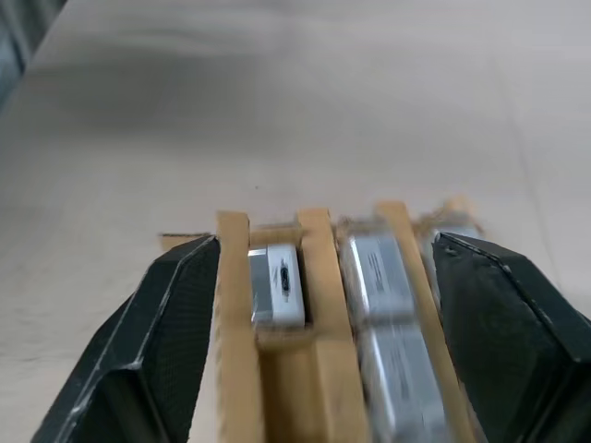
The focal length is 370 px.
From this vantage point, how far off is the surface at (304,423)?
Answer: approx. 15.3 centimeters
checking depth order, the surface at (553,241) or the surface at (42,59) nearer the camera?
Answer: the surface at (553,241)
How far does the camera sit from the surface at (352,310)?
Answer: approx. 16.5 centimeters
nearer the camera? the surface at (511,253) or the surface at (290,325)
Answer: the surface at (511,253)
what is distance between the surface at (352,310) and the surface at (42,59)
Answer: approx. 31.8 centimeters
